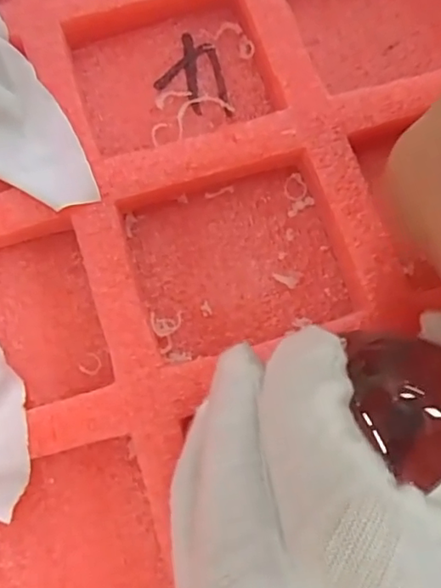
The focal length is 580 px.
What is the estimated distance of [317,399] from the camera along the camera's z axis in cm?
10.9

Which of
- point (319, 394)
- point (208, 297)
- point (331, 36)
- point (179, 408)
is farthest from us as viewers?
point (331, 36)

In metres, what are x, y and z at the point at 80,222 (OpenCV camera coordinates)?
(-0.045, -0.023, 0.180)

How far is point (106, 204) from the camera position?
7.14 inches

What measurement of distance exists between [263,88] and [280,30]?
21 millimetres

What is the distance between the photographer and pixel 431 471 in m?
0.13

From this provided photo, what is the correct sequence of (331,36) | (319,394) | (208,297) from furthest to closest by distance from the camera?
(331,36) → (208,297) → (319,394)

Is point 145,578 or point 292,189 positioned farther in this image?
point 292,189

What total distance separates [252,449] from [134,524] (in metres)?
0.08

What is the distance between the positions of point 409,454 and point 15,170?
0.14m

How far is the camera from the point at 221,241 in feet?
0.65

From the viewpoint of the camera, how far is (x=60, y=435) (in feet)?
0.56

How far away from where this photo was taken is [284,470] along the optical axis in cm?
10.3

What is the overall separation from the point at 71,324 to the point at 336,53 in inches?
5.42

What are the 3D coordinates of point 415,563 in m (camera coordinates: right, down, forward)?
(0.028, 0.039, 0.093)

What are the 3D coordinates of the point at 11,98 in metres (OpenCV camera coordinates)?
(-0.072, -0.067, 0.186)

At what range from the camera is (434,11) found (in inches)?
8.60

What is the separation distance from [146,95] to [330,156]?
7.0cm

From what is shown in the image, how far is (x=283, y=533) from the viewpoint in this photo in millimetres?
103

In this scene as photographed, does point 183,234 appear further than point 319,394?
Yes

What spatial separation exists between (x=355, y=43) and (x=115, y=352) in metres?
0.14

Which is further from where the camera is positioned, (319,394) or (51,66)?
(51,66)

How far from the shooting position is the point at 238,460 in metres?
0.12
